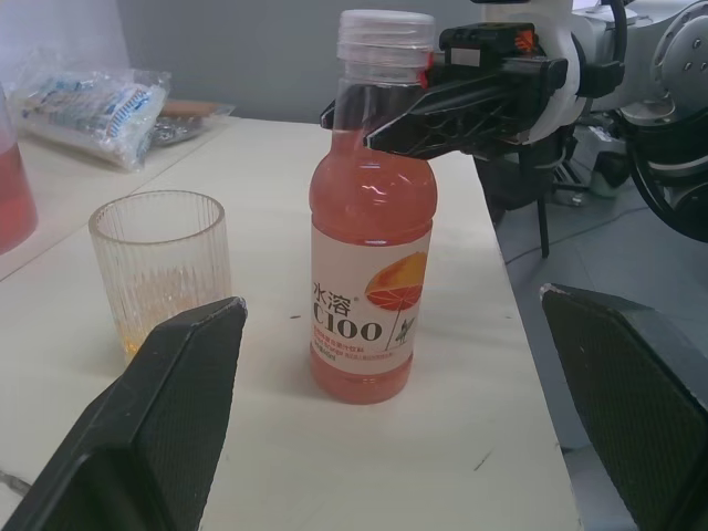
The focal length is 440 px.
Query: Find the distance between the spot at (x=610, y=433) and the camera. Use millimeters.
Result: 75 millimeters
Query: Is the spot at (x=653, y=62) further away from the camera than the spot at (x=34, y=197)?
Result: no
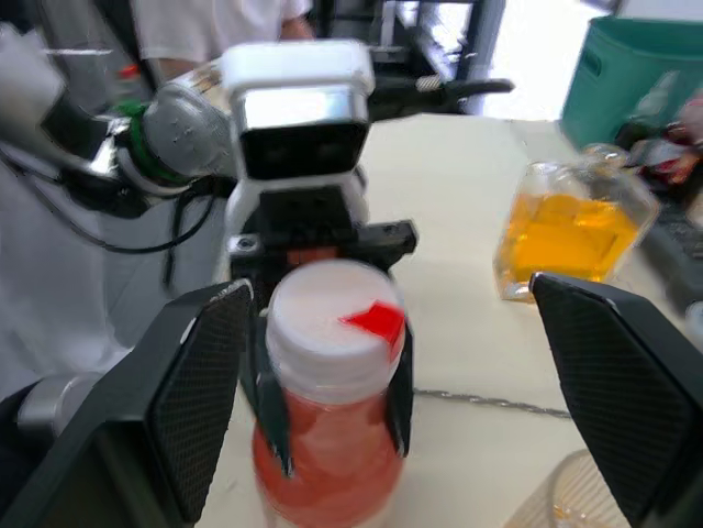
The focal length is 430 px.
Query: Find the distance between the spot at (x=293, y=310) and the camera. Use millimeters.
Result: 117 millimeters
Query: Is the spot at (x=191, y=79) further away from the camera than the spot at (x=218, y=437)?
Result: yes
